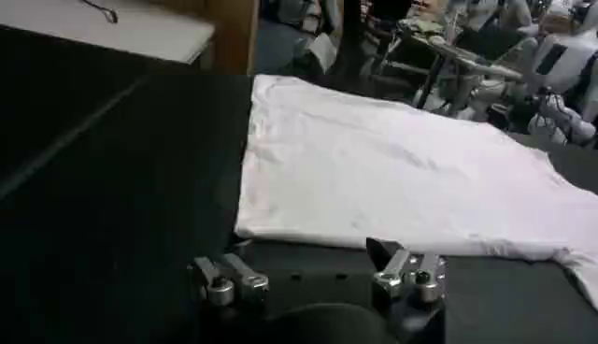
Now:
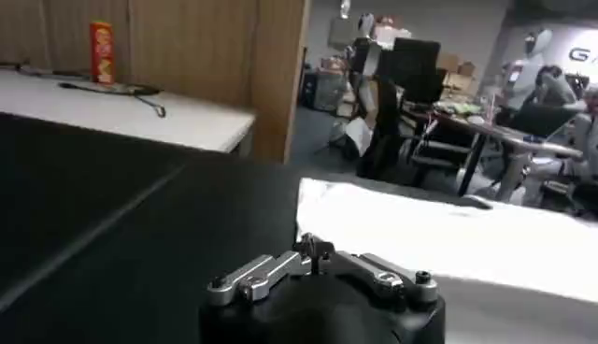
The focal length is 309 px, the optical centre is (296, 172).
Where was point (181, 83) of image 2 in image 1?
out of view
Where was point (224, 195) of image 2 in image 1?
[191, 104]
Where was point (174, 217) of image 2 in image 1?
[146, 122]
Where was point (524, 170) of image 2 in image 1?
[473, 92]
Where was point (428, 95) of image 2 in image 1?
[395, 12]
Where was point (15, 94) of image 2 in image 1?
out of view
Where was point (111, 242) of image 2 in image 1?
[92, 141]
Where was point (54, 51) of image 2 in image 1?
out of view
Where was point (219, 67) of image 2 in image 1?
out of view
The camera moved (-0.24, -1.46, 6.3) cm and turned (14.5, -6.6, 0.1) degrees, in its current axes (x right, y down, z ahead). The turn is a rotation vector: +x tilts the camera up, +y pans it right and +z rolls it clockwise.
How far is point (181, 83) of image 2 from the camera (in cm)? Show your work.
Same point in image 1: out of view, so can't triangulate
Estimated depth ≈ 136.2 cm
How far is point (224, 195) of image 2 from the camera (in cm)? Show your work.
Same point in image 1: (191, 104)
Lens distortion: small
Corrected for the turn = (191, 104) rotated by (-14.5, 6.6, -0.1) degrees = (231, 184)
Disparity in y = 184 − 195 = -11 px
Pixels from centre = 184 − 172 = 12 px
Depth = (focal length × move down − pixels from centre × move ahead) / disparity = (309 × (-1.46) − 12 × 6.3) / (-11) = (-451.14 − 75.6) / (-11) = -526.74 / (-11) = 47.9 cm
